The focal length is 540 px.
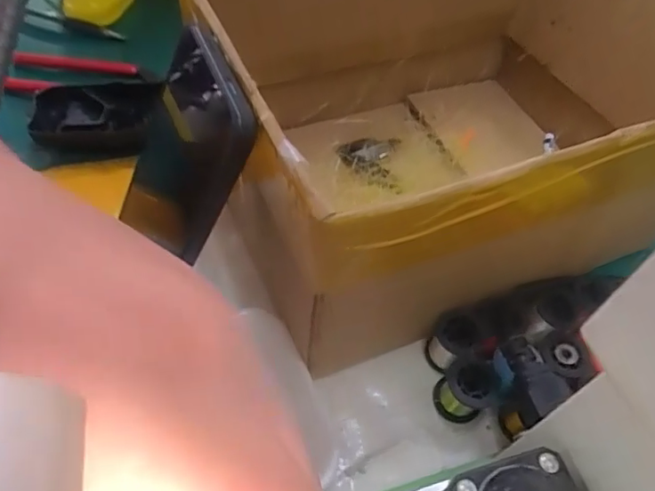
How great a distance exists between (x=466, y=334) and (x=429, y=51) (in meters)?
0.23

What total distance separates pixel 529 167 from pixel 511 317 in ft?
0.42

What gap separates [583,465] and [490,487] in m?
0.04

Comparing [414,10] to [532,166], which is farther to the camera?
[414,10]

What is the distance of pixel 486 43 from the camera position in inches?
16.98

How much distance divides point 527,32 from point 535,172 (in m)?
0.27

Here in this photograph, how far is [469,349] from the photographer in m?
0.29

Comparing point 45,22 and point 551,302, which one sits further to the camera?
point 45,22

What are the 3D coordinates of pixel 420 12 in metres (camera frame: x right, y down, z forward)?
(0.068, -0.170, 0.393)

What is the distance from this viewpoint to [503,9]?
0.41 m

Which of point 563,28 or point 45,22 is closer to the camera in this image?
point 563,28

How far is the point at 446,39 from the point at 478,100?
0.06 m

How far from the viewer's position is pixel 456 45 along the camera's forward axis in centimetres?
42.5

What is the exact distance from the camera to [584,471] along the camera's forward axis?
182 mm

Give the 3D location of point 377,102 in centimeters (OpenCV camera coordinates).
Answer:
(4.0, -11.4, 43.0)

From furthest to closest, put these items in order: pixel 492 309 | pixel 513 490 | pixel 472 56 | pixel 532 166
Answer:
1. pixel 472 56
2. pixel 492 309
3. pixel 532 166
4. pixel 513 490

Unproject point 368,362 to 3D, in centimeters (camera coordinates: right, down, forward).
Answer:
(2.4, 6.7, 30.8)

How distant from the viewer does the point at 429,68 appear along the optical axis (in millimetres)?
426

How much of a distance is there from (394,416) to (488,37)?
1.003 ft

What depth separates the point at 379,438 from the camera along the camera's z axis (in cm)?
28.4

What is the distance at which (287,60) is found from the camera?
359 millimetres

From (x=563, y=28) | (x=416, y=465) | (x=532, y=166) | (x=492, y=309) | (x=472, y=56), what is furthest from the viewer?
(x=472, y=56)

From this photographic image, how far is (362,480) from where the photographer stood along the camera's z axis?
0.27m
